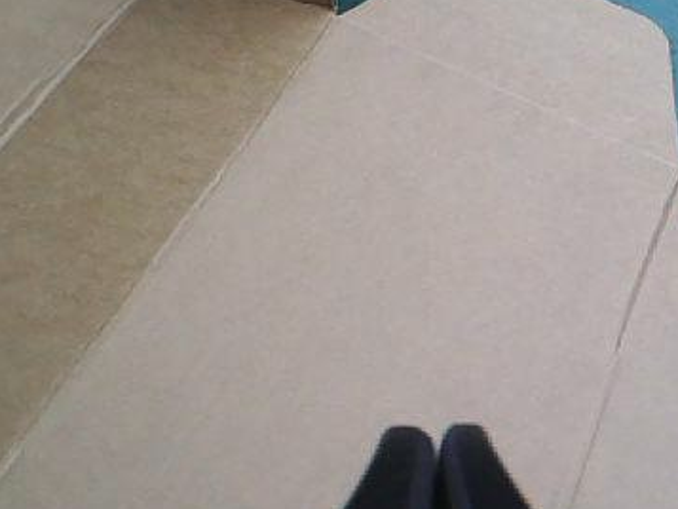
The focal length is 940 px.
Give me the depth of the lid at (382,251).
Answer: about 15.7 in
Can you measure the surface at (593,384) to the lid at (382,251)?
Answer: about 4.1 in
Which has the larger depth value, the surface at (266,283) or the surface at (213,29)?
Answer: the surface at (213,29)
